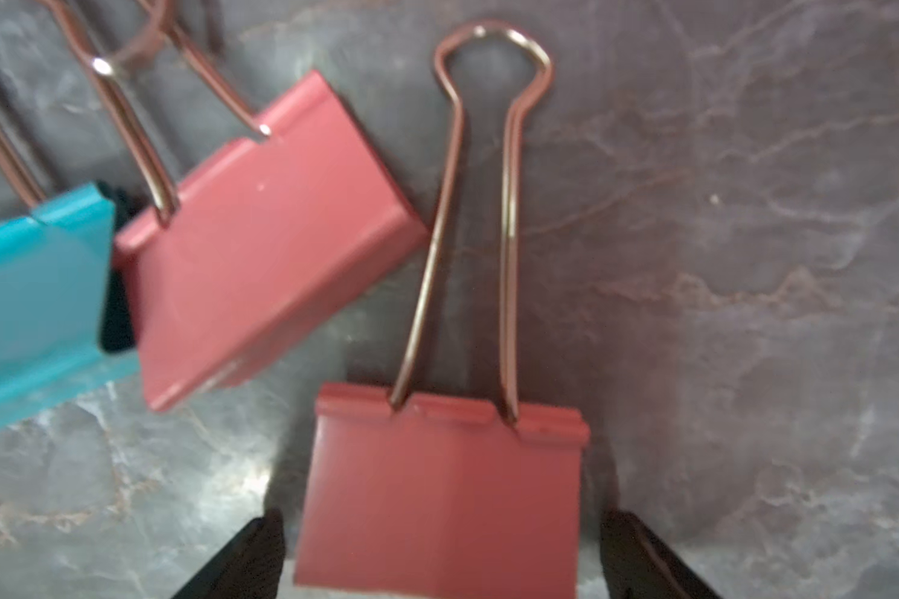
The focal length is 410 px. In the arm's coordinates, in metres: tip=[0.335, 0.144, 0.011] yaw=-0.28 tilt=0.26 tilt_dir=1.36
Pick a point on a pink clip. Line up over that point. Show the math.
Pink clip: at (442, 498)
Going straight down, the gripper lands at: (439, 533)
Error right in the image ≈ 0.001 m
Error up in the image ≈ 0.022 m
Image right, in the arm's axes = (cos(yaw), sin(yaw)) = (cos(-0.28), sin(-0.28)) = (0.961, -0.276)
Image up, in the arm's axes = (-sin(yaw), cos(yaw)) = (0.276, 0.961)
Move = error right × image right + error up × image up = 0.001 × (0.961, -0.276) + 0.022 × (0.276, 0.961) = (0.007, 0.021) m
New position = tip + move = (0.335, 0.144) + (0.007, 0.021) = (0.342, 0.165) m
Distance to move = √(0.007² + 0.021²) = 0.022 m
Lined up before moving (within 0.02 m)? 0.022 ≥ 0.02, so no
